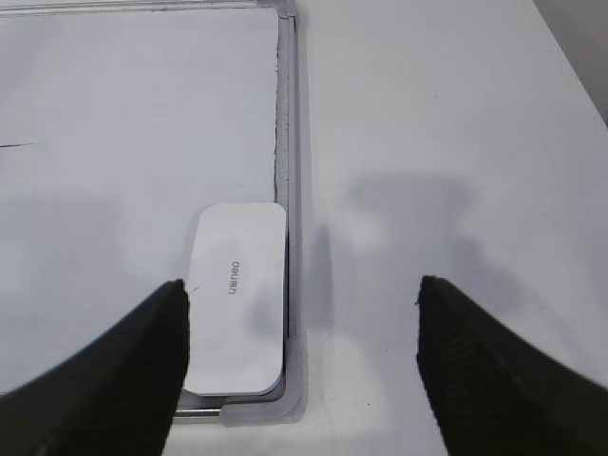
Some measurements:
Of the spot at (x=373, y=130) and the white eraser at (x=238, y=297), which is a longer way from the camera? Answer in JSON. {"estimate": "spot at (x=373, y=130)"}
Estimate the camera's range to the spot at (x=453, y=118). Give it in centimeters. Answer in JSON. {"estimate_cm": 43.1}
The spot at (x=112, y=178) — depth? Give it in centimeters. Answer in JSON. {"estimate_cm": 39.2}
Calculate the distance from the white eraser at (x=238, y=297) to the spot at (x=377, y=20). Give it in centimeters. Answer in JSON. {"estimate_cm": 37.2}
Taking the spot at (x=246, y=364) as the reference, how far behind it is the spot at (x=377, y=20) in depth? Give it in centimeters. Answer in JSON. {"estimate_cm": 25.6}
